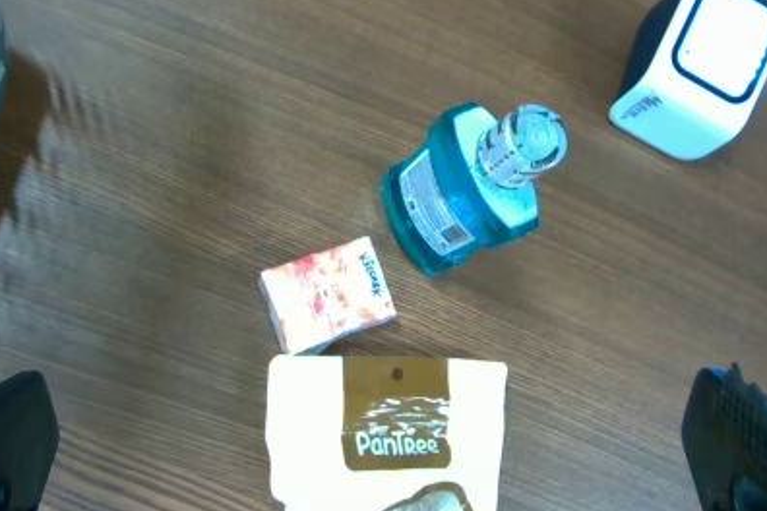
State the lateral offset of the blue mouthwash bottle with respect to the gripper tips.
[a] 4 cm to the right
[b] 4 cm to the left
[a]
